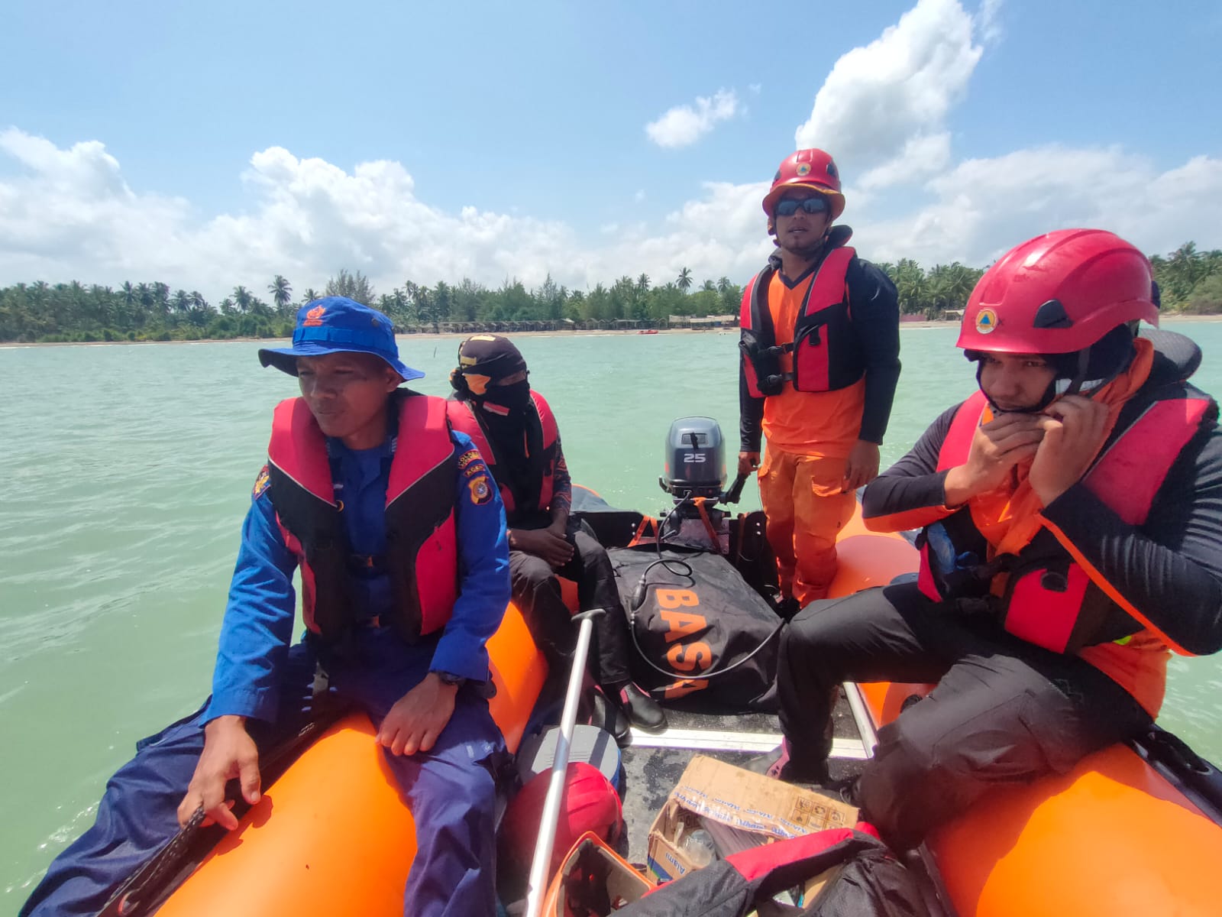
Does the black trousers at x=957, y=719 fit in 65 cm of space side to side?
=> Yep
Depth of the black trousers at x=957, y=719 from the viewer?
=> ~108.9 cm
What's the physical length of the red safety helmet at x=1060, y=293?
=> ~29.0 cm
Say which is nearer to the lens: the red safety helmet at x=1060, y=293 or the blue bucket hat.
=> The red safety helmet
